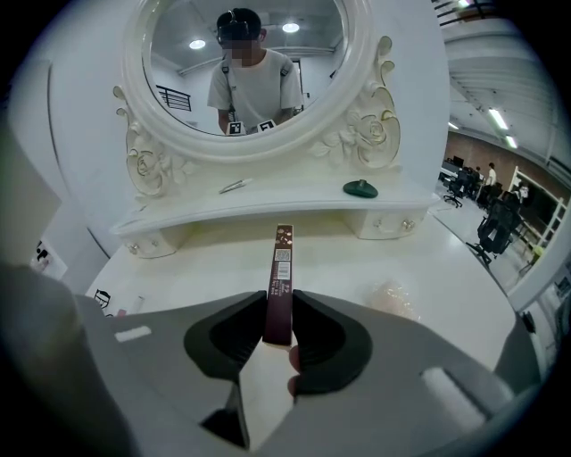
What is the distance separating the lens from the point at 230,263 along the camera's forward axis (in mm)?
220

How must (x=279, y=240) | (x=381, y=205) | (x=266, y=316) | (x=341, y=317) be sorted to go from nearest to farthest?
1. (x=341, y=317)
2. (x=266, y=316)
3. (x=279, y=240)
4. (x=381, y=205)

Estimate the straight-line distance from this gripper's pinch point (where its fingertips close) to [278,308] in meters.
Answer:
0.017

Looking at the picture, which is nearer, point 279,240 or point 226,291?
point 279,240

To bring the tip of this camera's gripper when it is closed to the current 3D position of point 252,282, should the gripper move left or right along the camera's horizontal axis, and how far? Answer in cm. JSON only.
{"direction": "left", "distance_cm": 3.8}

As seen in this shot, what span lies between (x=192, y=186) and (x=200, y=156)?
0.078 metres

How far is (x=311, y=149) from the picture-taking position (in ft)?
0.793

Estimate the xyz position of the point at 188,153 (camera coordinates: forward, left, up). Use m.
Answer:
(0.219, 0.188, 0.145)

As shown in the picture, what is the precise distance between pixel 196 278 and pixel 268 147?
26.3 centimetres

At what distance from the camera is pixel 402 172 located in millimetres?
260

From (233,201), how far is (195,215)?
0.063 m

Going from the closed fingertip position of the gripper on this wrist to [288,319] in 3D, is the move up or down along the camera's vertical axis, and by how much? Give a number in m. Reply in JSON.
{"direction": "down", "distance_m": 0.022}

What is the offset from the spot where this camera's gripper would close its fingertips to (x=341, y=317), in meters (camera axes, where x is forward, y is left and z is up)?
(-0.045, -0.039, 0.003)

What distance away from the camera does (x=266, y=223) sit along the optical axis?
308mm

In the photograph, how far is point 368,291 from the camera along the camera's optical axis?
0.157 metres

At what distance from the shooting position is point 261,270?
20.5 centimetres

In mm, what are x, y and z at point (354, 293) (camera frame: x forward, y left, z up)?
(158, -98, -92)

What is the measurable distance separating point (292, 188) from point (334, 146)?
0.420ft

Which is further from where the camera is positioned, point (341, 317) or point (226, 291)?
point (226, 291)

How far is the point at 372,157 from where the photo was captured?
0.795ft

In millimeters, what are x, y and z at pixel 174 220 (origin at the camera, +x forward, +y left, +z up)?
(185, 175, 7)

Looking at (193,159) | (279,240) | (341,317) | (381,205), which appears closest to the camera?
(341,317)

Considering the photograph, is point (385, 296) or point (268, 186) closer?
point (385, 296)

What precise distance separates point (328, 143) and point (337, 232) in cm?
18.0

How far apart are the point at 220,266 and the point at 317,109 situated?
1.063ft

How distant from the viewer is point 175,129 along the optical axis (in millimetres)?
187

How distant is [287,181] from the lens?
10.59 inches
